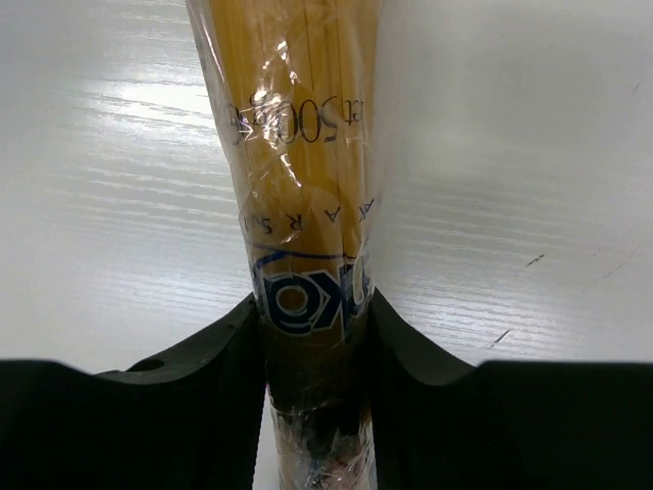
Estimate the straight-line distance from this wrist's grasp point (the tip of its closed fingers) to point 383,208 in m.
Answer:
0.040

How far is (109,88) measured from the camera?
140 mm

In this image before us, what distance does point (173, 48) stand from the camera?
136 mm

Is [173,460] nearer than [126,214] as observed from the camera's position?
Yes

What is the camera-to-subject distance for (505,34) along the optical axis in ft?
0.443

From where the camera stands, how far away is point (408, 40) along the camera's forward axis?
13.6 centimetres

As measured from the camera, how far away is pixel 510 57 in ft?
0.451

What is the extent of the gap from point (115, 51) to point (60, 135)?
0.037m

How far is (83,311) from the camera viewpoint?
16.9 cm

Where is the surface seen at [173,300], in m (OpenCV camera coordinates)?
(-0.068, 0.024, 0.167)

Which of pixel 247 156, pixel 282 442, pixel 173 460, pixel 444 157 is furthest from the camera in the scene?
pixel 444 157

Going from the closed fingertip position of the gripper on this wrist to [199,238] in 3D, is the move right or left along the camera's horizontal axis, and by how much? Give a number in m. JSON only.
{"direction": "left", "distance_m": 0.048}

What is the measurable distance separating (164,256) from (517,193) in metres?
0.141

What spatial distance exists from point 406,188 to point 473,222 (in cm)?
3.0

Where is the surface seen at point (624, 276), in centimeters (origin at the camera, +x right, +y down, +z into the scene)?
(12.0, 1.4, 16.4)

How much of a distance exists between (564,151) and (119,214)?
0.171 meters

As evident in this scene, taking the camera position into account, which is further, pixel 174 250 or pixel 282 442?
pixel 174 250

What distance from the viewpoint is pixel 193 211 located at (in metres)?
0.154

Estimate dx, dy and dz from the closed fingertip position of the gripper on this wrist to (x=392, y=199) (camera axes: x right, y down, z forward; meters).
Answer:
(0.027, -0.035, 0.004)

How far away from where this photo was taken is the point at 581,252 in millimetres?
160

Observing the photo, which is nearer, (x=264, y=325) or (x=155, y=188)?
(x=264, y=325)

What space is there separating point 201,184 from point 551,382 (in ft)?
0.461

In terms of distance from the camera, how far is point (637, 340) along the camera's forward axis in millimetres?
174

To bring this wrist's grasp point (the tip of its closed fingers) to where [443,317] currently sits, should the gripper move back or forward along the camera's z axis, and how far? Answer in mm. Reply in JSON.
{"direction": "forward", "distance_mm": 21}

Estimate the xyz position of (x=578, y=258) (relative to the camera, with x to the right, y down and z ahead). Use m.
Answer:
(0.098, 0.007, 0.161)

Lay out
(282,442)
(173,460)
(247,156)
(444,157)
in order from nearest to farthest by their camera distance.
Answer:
1. (173,460)
2. (247,156)
3. (282,442)
4. (444,157)

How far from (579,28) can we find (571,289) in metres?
0.099
